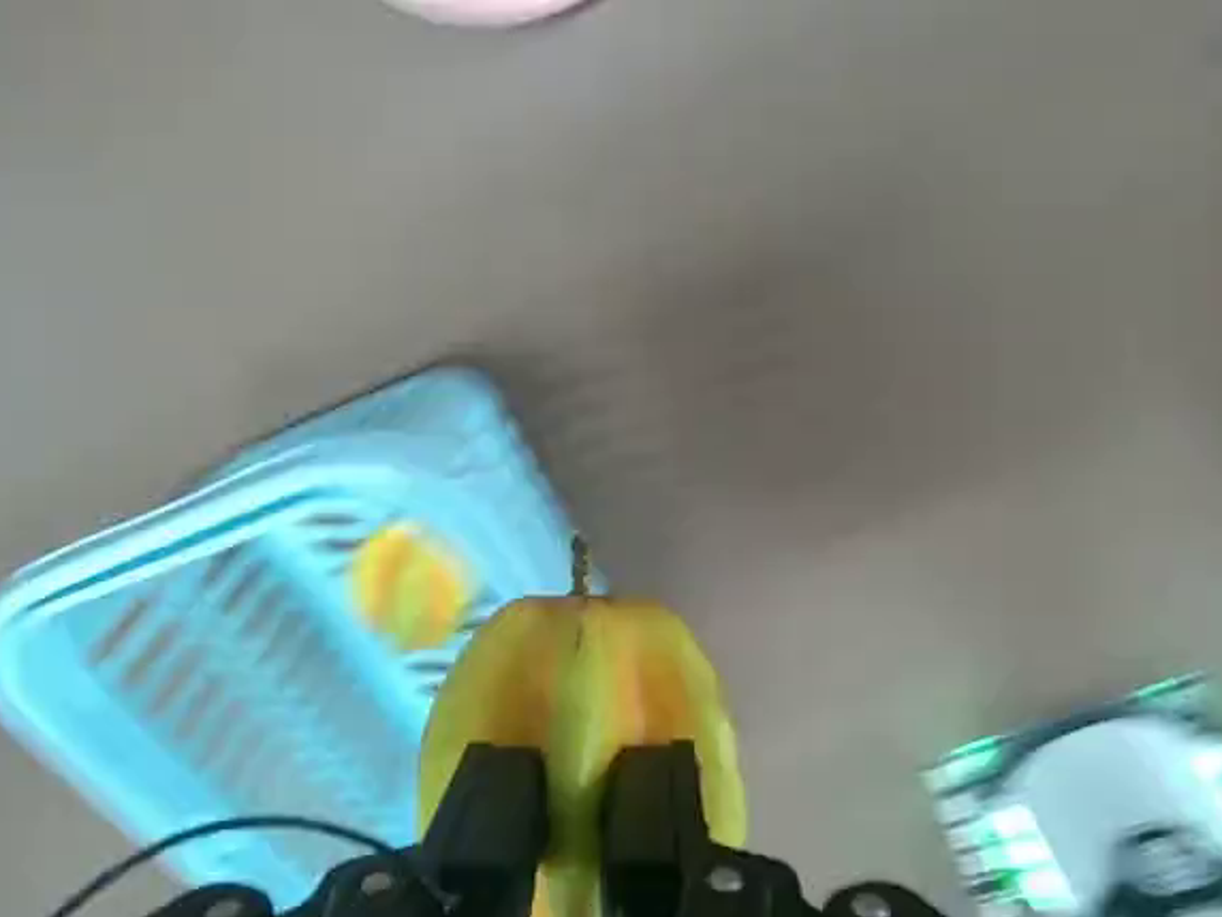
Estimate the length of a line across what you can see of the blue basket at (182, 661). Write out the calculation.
True span ≈ 27.7 cm
Edge pixels: (74, 782), (562, 517)
Span in the image = √((562 - 74)² + (782 - 517)²) = 555 px
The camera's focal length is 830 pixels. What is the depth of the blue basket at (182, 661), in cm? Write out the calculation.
Depth = focal length · true span / span in the image = 830 · 27.7 / 555 = 41.4 cm
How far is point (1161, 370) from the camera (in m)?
0.463
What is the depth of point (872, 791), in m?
0.655
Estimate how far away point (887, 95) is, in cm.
38.7
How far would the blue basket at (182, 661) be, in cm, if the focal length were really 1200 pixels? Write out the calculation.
Depth = focal length · true span / span in the image = 1200 · 27.7 / 555 = 59.9 cm
